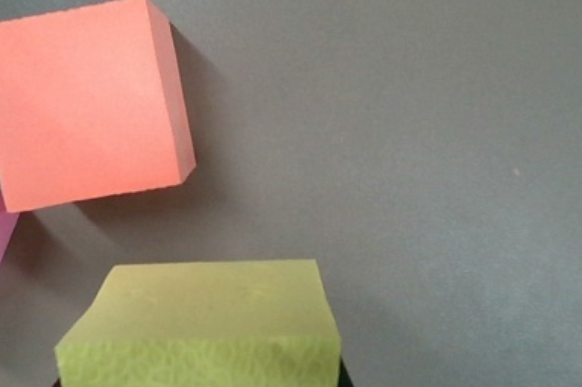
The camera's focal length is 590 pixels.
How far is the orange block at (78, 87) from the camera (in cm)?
19.1
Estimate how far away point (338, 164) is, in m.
0.252
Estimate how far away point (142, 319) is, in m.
0.133
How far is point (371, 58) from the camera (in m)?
0.248
